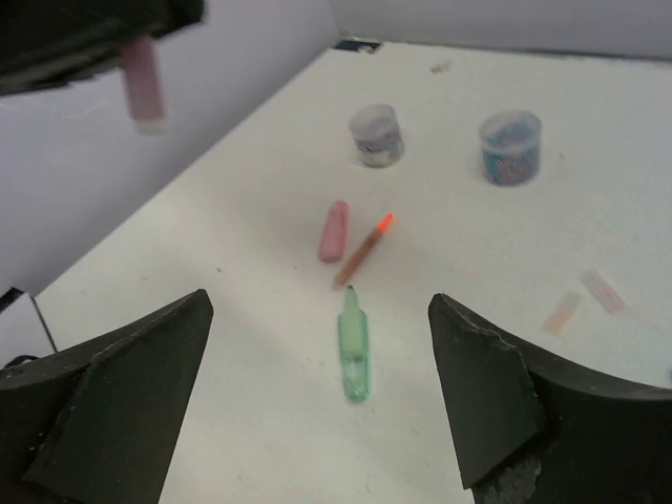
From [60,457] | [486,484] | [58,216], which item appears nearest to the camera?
[60,457]

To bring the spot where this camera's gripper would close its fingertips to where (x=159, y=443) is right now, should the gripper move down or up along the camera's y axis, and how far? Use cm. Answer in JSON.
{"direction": "down", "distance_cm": 3.3}

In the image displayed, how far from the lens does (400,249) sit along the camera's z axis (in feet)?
1.409

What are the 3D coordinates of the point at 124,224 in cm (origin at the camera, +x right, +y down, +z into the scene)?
(-33.5, -5.3, 64.5)

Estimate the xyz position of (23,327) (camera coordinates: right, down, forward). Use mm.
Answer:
(-435, 96, 565)

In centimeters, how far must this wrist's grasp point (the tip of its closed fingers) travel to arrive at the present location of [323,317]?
26.4

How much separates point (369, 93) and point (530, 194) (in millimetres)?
325

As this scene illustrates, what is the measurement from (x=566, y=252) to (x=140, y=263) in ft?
1.702

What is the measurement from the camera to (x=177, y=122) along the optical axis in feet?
2.252

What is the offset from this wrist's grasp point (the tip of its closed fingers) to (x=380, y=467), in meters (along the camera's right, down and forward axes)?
(0.040, 0.142, 0.159)

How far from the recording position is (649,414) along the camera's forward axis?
47 mm

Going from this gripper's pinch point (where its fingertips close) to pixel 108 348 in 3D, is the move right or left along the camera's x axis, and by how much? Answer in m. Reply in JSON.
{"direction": "left", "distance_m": 0.045}

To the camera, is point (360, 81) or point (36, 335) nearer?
point (36, 335)

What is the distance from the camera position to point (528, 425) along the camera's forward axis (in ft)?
0.250

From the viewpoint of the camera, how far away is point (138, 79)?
13.8 cm

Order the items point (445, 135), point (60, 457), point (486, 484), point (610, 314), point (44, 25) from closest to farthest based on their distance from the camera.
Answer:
1. point (60, 457)
2. point (486, 484)
3. point (44, 25)
4. point (610, 314)
5. point (445, 135)

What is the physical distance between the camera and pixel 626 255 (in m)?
0.343

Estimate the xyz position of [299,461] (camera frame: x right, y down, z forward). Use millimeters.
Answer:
(-30, 165, 331)

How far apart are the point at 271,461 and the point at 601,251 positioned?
13.10 inches

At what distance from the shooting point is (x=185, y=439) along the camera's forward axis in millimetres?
378

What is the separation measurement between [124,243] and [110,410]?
1.949ft

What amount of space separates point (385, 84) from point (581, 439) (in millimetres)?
648

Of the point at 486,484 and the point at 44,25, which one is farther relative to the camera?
the point at 44,25

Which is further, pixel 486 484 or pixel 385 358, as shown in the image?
pixel 385 358

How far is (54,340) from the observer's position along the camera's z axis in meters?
0.531

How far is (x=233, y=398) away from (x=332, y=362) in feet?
0.333

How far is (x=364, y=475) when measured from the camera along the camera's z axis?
12.15 inches
